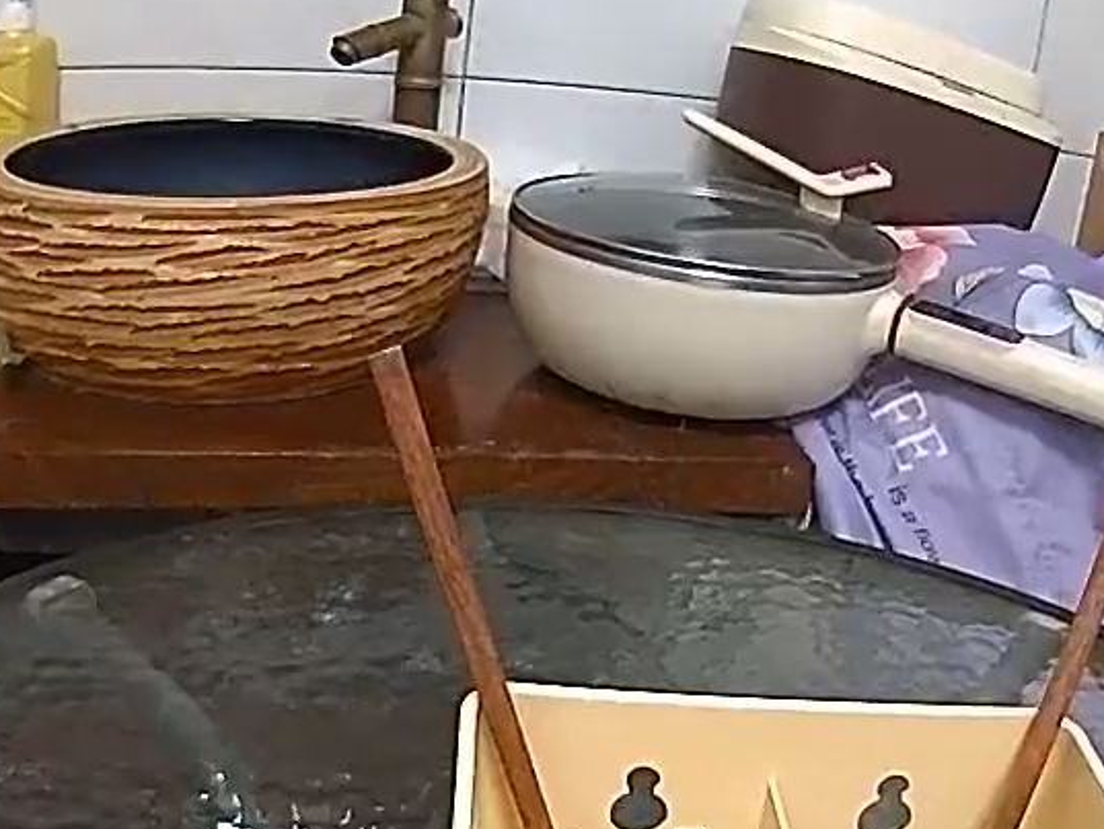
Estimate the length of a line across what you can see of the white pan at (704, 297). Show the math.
Physical size ≈ 41.4 cm
Opposite edges: (506, 267), (1098, 366)
Apparent size = sqrt((1098 - 506)^2 + (366 - 267)^2) = 600 px
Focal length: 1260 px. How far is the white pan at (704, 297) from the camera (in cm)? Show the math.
Depth = focal length * physical size / apparent size = 1260 * 41.4 / 600 = 86.9 cm
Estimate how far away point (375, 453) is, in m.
0.77
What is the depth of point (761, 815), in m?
0.30
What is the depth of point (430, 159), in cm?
96.8
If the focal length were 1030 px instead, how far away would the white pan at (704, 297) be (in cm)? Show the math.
Depth = focal length * physical size / apparent size = 1030 * 41.4 / 600 = 71.1 cm
